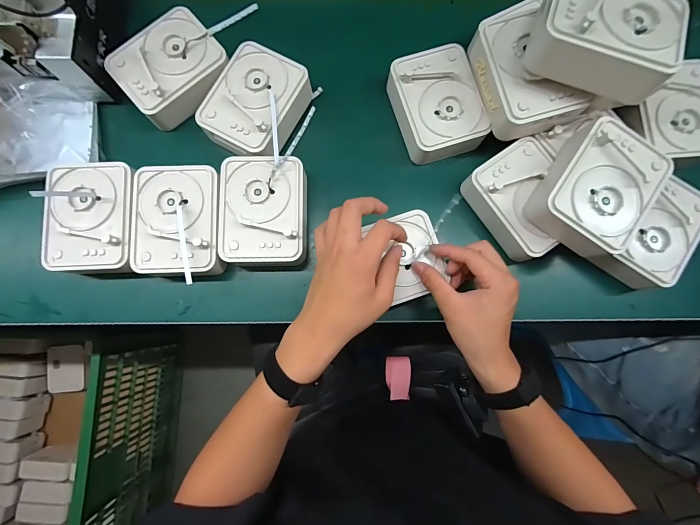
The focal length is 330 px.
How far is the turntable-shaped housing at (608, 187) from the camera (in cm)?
36.5
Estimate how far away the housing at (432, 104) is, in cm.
42.5
